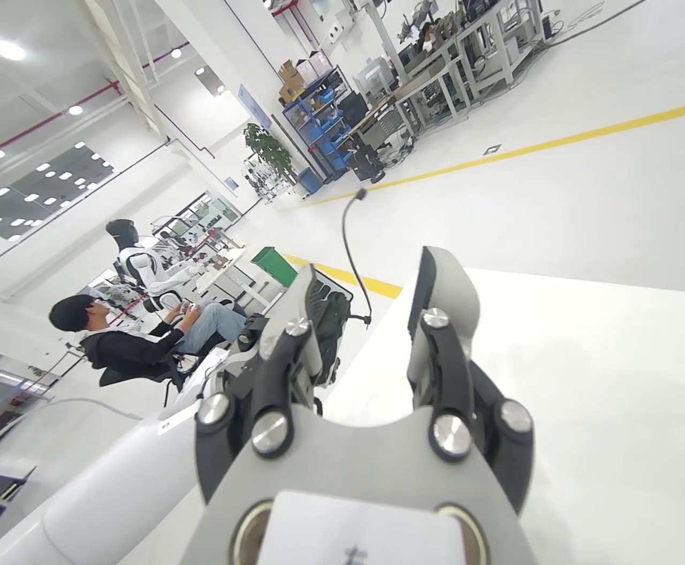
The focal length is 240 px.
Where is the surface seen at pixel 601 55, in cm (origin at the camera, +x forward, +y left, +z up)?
(214.3, -215.2, 188.4)

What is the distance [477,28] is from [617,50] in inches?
57.53

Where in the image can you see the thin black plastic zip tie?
[361,194]

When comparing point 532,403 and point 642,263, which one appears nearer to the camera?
point 532,403

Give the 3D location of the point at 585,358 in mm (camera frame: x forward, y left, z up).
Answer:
(282, -262, -111)

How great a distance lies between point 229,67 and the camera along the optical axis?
4.495m

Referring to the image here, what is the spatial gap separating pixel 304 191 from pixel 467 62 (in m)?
3.887

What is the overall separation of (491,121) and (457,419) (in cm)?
327.6

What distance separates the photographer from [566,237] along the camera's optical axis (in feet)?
3.790

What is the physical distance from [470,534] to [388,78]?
4735 mm

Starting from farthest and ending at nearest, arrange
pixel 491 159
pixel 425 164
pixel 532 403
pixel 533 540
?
pixel 425 164, pixel 491 159, pixel 532 403, pixel 533 540

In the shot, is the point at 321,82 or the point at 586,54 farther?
the point at 321,82

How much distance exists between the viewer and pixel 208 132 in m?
5.989

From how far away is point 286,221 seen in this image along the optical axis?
5.063 metres

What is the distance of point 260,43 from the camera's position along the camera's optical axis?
15.056 ft

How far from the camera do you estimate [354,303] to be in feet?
5.832

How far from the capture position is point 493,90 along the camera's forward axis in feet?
10.316

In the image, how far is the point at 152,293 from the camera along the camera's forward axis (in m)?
2.106
